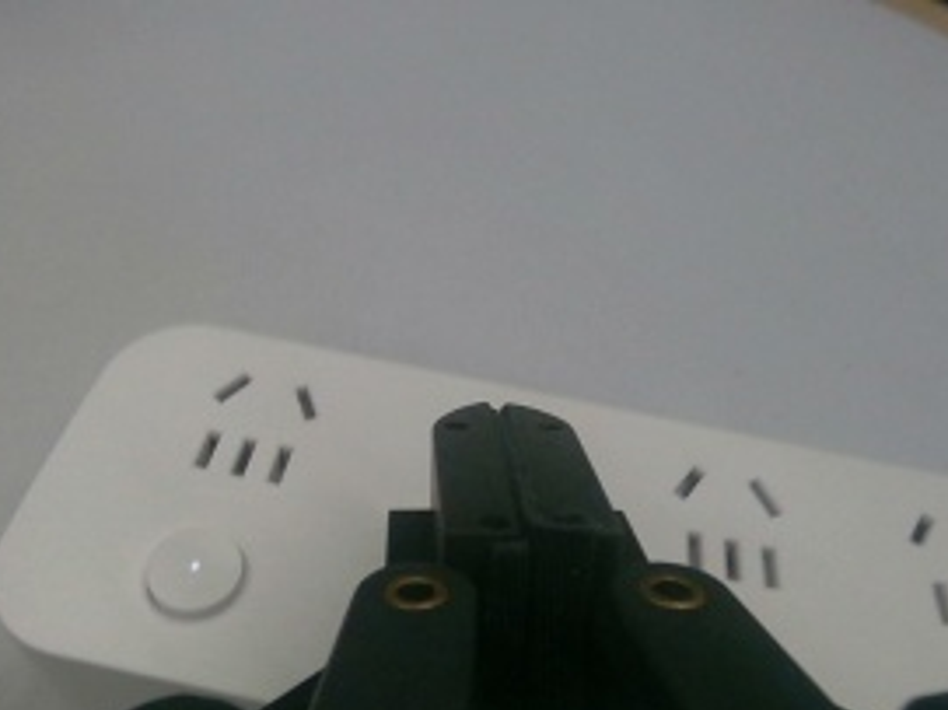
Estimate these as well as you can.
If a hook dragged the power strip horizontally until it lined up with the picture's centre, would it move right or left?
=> Left.
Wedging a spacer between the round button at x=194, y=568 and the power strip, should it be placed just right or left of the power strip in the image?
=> Left.
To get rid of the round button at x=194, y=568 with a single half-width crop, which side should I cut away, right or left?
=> Left.
